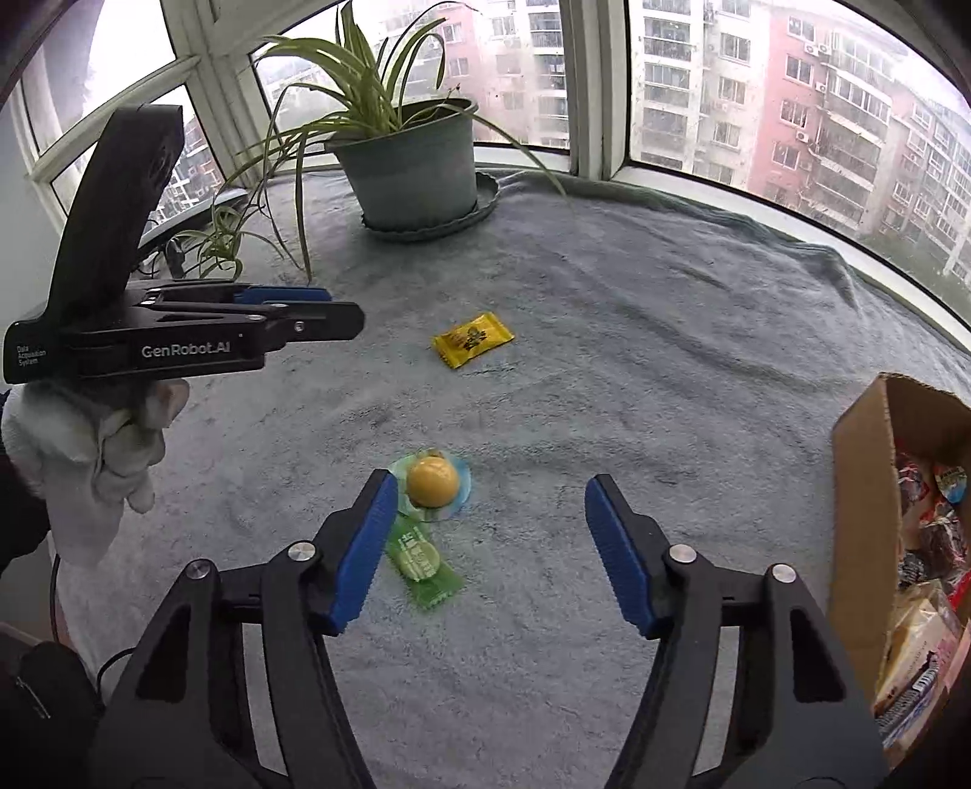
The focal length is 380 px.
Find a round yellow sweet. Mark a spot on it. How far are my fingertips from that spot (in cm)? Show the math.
Where the fingertips would meet: pixel (490, 486), depth ≈ 12.9 cm
Round yellow sweet: pixel (433, 477), depth ≈ 18.5 cm
Ahead = object depth - fingertip depth = 18.5 - 12.9 = 5.6 cm
Right of the fingertips ≈ -2.9 cm
Down from the fingertips ≈ 1.1 cm
Distance = sqrt(ahead^2 + right^2 + down^2) = sqrt(5.6^2 + (-2.9)^2 + 1.1^2) = 6.4 cm
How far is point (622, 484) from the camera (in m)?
0.18
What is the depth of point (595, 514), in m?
0.10
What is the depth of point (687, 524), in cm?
16.3
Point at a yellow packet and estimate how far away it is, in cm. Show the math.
Location: (473, 338)
Edge pixels: (440, 355), (502, 323)
Size in pixels = sqrt((502 - 440)^2 + (355 - 323)^2) = 70 px
True size ≈ 4.9 cm
Distance from the camera = focal length * true size / size in pixels = 380 * 4.9 / 70 = 26.6 cm
